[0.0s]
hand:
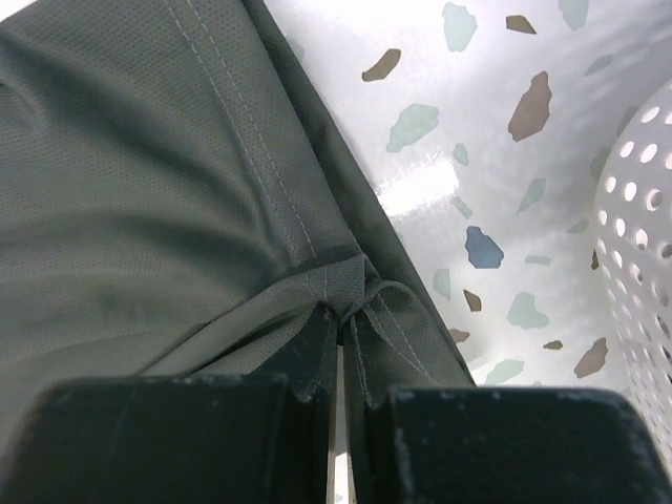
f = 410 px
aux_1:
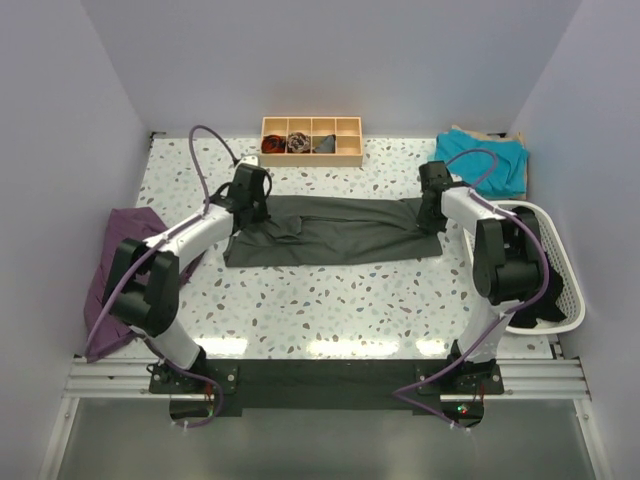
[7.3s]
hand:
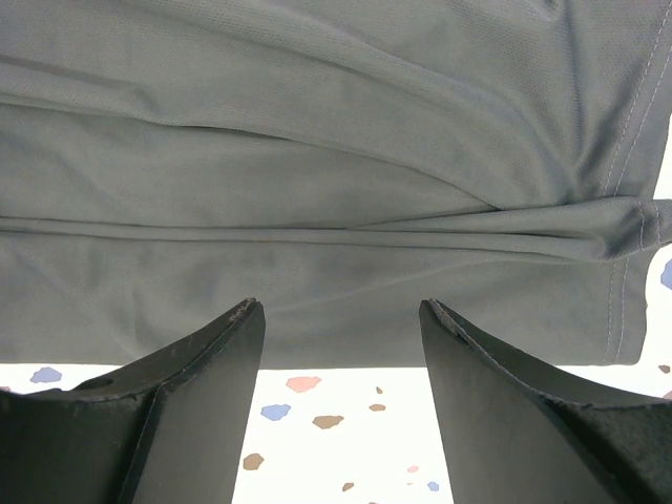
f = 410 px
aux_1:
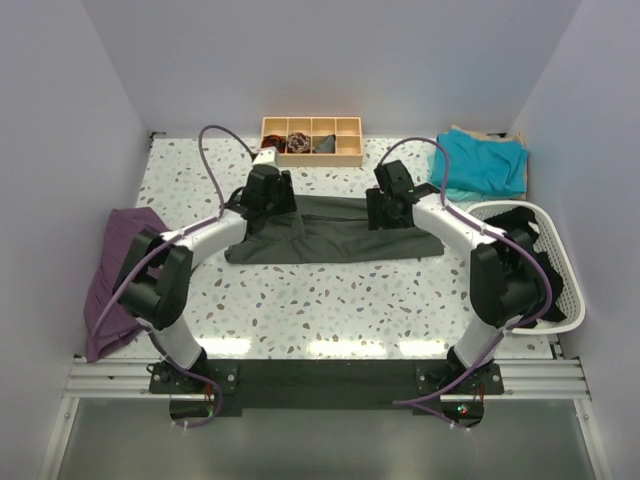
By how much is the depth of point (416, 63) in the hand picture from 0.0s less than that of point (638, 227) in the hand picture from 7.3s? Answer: 7 cm.
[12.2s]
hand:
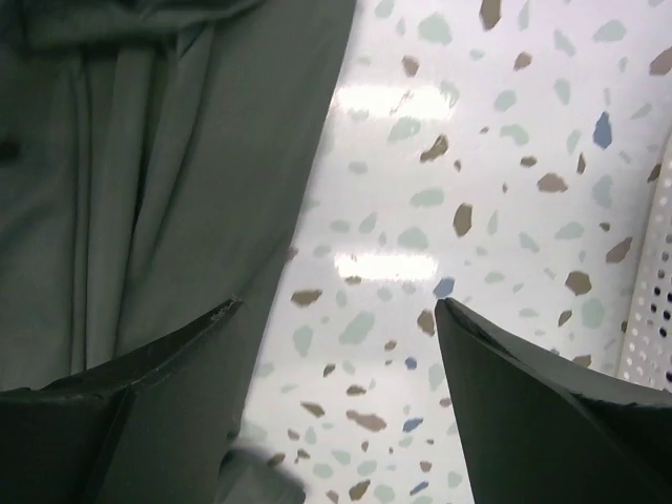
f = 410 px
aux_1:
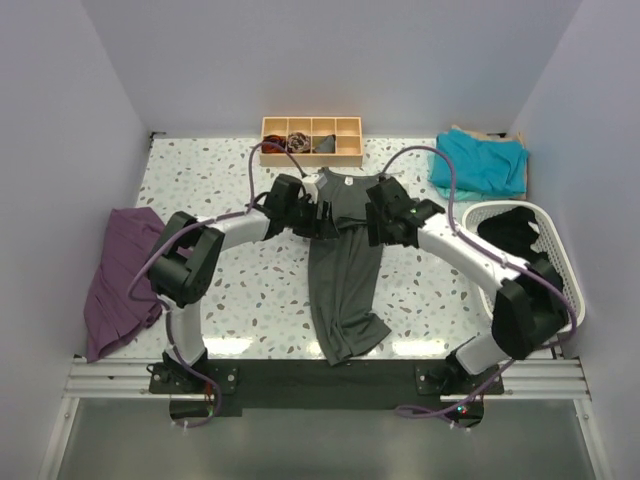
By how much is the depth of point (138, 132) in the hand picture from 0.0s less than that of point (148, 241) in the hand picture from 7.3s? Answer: 8 cm.
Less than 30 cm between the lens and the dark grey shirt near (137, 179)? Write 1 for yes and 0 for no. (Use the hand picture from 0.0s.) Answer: 1
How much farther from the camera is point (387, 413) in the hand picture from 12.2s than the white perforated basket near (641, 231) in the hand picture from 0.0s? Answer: 17 cm.
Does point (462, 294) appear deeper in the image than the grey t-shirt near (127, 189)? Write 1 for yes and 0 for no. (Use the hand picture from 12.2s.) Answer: 1
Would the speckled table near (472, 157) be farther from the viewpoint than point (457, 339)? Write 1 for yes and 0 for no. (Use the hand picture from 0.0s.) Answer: 0
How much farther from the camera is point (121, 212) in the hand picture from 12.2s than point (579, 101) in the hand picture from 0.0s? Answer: 8 cm.
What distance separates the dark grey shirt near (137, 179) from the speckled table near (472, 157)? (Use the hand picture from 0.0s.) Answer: 11 cm.
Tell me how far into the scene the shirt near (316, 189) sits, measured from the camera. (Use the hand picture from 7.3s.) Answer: 21 cm.
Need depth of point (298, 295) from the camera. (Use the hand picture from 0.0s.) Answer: 15 cm.
